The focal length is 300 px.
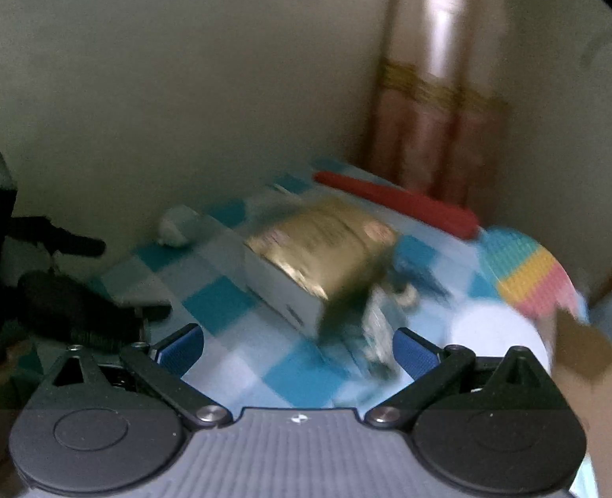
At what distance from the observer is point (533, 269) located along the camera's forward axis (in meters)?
0.345

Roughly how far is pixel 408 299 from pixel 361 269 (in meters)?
0.076

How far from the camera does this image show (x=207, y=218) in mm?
373

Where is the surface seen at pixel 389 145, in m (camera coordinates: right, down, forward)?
(0.183, -0.228, 0.606)

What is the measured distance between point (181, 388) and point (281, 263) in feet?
0.552

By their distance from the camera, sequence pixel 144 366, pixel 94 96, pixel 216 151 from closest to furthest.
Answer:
pixel 144 366, pixel 94 96, pixel 216 151

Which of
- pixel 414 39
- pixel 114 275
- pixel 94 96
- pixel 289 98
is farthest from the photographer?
pixel 414 39

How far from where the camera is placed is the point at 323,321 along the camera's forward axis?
23.1 cm

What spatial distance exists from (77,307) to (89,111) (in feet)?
0.601

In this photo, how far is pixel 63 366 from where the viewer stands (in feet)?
0.221

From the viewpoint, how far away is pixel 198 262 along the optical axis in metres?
0.309

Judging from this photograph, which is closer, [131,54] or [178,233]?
[131,54]

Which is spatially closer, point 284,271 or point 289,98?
point 284,271

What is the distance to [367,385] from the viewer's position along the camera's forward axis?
218 millimetres

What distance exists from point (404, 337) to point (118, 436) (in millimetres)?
118

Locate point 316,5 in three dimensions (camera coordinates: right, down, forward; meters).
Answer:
(0.017, -0.357, 0.323)

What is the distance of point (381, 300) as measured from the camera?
25.0 centimetres

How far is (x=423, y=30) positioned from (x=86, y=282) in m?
0.650

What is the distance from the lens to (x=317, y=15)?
0.337m

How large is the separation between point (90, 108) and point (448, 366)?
0.311 m

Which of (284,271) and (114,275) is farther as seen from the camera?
(114,275)

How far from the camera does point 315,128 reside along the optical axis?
48.5 centimetres

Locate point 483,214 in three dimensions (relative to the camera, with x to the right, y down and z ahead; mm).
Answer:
(672, -137, 970)
